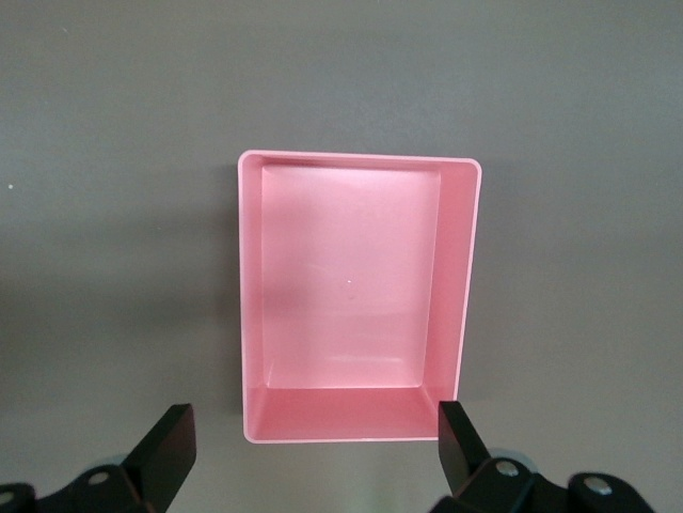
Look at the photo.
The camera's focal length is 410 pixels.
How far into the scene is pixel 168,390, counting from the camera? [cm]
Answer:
54.8 cm.
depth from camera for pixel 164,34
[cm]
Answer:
45.0 cm.
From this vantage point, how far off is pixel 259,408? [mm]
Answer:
514 mm.
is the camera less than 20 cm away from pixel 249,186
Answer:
No.
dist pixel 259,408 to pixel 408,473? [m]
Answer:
0.257 m.
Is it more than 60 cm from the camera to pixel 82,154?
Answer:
No.
